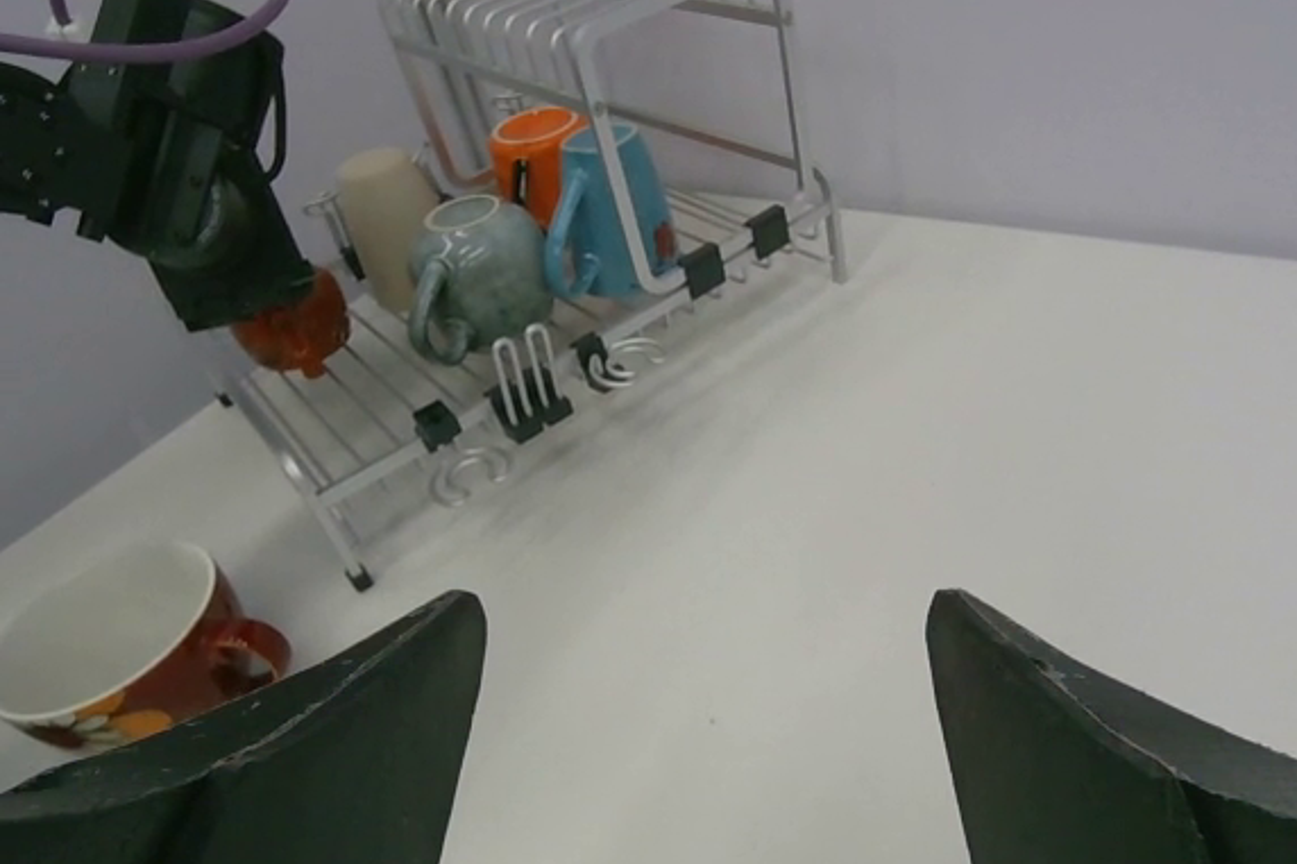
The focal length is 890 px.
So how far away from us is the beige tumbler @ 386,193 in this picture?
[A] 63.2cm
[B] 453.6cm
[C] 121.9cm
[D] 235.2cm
A
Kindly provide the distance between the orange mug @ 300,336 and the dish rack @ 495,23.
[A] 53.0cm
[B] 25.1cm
B
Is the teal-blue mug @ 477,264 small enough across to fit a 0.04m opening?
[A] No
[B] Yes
A
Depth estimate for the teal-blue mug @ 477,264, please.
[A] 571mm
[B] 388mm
A
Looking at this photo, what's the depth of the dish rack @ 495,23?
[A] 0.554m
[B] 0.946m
A
